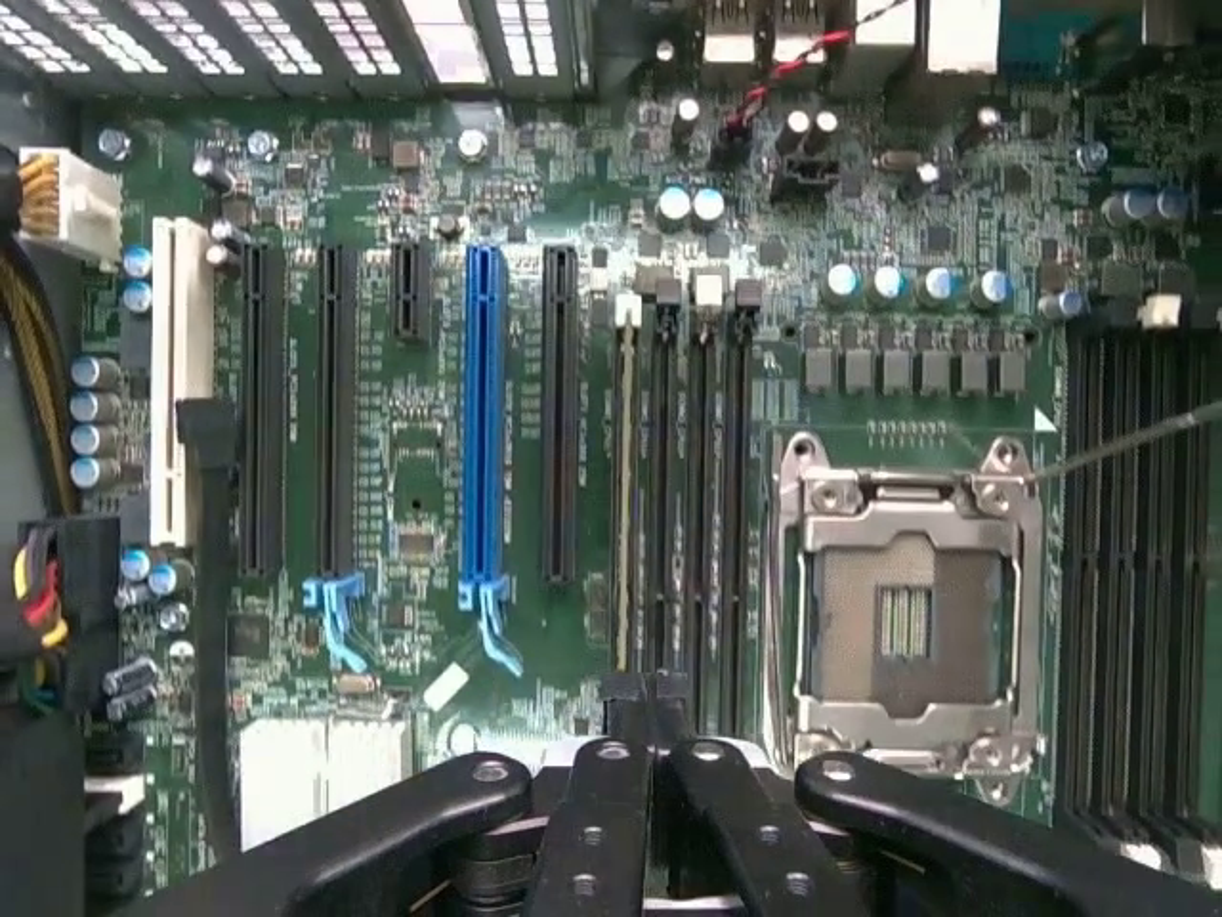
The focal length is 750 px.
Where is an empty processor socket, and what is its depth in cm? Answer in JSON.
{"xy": [907, 614], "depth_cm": 20.6}
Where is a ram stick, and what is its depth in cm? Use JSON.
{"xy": [625, 478], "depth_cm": 20.6}
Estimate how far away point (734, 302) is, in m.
0.202
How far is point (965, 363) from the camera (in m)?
0.199
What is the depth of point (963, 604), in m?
0.205
